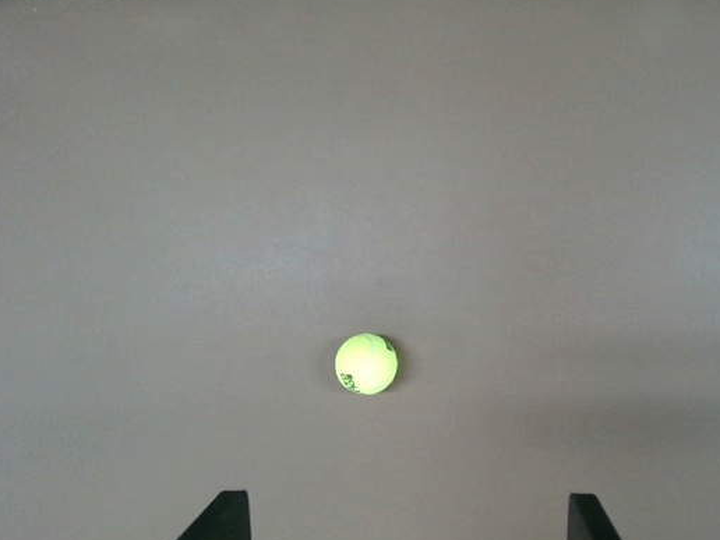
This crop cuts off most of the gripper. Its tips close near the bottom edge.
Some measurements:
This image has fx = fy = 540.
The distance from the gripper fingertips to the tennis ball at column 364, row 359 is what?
0.426 metres

